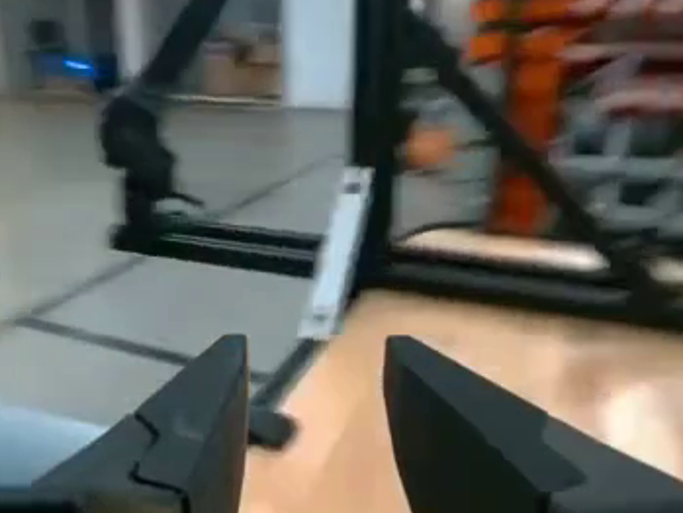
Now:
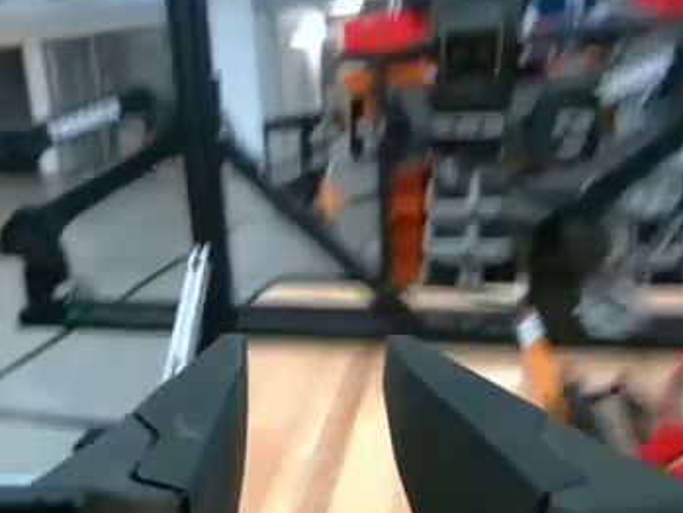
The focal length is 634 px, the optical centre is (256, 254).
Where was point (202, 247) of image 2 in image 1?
[360, 173]
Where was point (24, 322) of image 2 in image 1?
[118, 239]
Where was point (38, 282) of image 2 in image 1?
[135, 196]
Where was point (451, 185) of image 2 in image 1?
[587, 137]
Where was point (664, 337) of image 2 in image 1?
out of view
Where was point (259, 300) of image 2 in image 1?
[417, 248]
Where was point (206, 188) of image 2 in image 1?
[379, 89]
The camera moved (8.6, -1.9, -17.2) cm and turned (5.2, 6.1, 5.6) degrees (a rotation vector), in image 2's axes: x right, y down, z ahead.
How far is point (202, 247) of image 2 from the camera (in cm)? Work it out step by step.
In image 1: (360, 173)
Lens distortion: small
Without the rotation = (360, 173) rotated by (-5.2, -6.1, -5.6) degrees = (286, 225)
Shift in x = 286 − 202 = 84 px
Pixels from centre = 286 − 256 = 30 px
Depth = (focal length × move right − pixels from centre × move ahead) / shift = (634 × 8.6 − 30 × (-17.2)) / 84 = (5452.4 − (-516)) / 84 = 5968.4 / 84 = 71.1 cm
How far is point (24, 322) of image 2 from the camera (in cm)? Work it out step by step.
In image 1: (118, 239)
Lens distortion: small
Without the rotation = (118, 239) rotated by (-5.2, -6.1, -5.6) degrees = (47, 314)
Shift in x = 47 − 24 = 23 px
Pixels from centre = 47 − 256 = -209 px
Depth = (focal length × move right − pixels from centre × move ahead) / shift = (634 × 8.6 − (-209) × (-17.2)) / 23 = (5452.4 − 3594.8) / 23 = 1857.6 / 23 = 80.8 cm
